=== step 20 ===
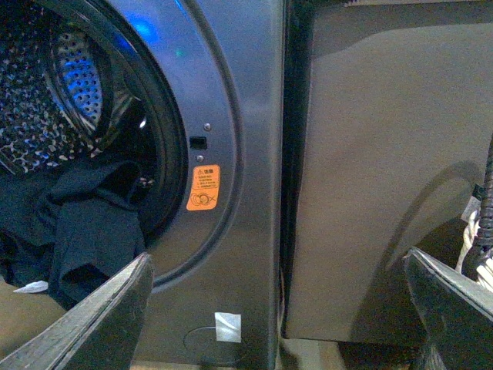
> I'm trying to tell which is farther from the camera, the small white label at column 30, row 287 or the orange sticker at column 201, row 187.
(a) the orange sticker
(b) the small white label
(b) the small white label
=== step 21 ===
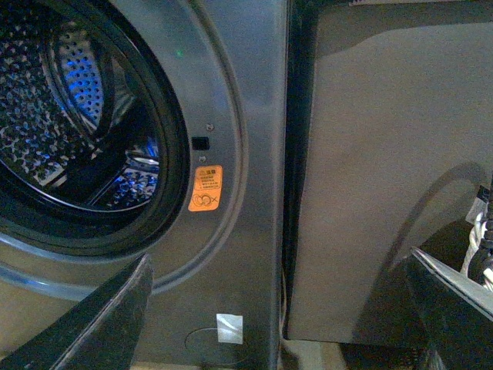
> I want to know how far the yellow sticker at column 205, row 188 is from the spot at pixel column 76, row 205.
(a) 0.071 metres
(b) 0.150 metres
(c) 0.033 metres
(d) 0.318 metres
(d) 0.318 metres
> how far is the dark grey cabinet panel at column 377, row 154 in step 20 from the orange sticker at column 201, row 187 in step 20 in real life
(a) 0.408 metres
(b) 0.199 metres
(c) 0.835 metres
(b) 0.199 metres
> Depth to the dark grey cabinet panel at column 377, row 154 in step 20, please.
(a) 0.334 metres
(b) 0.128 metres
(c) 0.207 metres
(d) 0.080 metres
(a) 0.334 metres
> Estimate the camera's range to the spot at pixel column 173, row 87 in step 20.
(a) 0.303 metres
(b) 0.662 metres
(a) 0.303 metres
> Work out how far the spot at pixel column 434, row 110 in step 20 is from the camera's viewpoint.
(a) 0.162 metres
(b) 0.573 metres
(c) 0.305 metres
(c) 0.305 metres
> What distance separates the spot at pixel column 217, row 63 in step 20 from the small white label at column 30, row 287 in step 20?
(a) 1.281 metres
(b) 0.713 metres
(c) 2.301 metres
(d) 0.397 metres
(d) 0.397 metres
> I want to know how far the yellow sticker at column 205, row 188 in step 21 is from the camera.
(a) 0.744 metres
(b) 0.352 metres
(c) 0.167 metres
(b) 0.352 metres
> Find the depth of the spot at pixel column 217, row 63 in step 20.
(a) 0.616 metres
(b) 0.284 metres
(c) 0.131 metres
(b) 0.284 metres
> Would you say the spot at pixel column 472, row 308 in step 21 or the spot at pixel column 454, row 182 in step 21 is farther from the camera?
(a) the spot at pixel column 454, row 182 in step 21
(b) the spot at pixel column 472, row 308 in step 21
(a) the spot at pixel column 454, row 182 in step 21
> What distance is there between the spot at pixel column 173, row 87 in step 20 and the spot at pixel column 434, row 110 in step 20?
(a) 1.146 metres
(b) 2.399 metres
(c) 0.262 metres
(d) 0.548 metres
(c) 0.262 metres
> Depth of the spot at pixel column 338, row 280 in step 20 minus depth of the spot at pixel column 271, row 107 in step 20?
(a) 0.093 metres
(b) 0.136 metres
(b) 0.136 metres
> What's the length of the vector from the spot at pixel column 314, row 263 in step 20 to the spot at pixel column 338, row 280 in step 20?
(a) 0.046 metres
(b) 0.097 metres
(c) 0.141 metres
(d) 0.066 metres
(a) 0.046 metres
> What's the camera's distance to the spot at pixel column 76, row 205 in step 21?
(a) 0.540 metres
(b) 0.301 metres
(a) 0.540 metres
